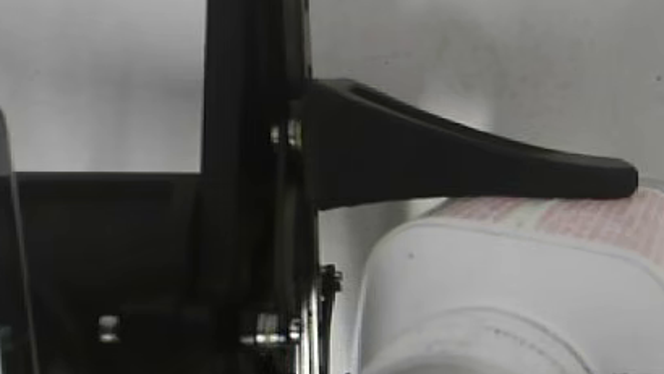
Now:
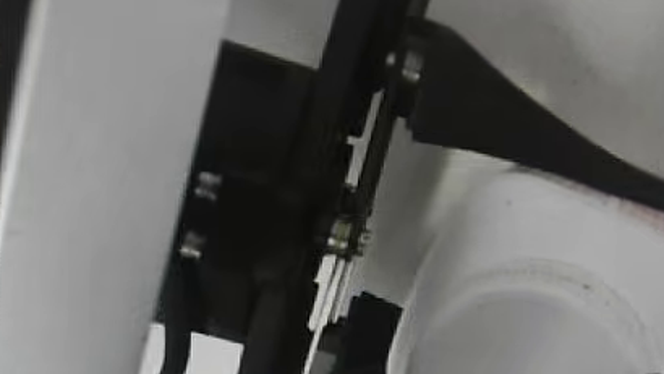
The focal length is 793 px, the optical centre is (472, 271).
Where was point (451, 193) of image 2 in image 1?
hidden
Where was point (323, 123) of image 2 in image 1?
[221, 223]
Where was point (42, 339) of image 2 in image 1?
out of view
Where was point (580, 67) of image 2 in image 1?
[512, 74]
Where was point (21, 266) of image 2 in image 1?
out of view
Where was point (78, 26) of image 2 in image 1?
out of view
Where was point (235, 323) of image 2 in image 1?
out of view
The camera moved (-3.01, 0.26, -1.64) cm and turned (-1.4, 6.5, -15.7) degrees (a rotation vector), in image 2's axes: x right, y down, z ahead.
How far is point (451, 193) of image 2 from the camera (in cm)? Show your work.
Same point in image 1: hidden, so can't triangulate
Depth ≈ 25.2 cm
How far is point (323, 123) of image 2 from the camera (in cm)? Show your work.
Same point in image 1: (221, 223)
Lens distortion: small
Corrected for the turn = (221, 223) rotated by (1.4, -6.5, 15.7) degrees = (145, 119)
Parallax in x = 145 - 323 = -178 px
Pixels from centre = 145 - 472 = -327 px
Depth = (focal length · move right - pixels from centre · move ahead) / parallax = (793 · (-3.01) - (-327) · (-1.64)) / (-178) = (-2386.93 - 536.28) / (-178) = -2923.21 / (-178) = 16.4 cm
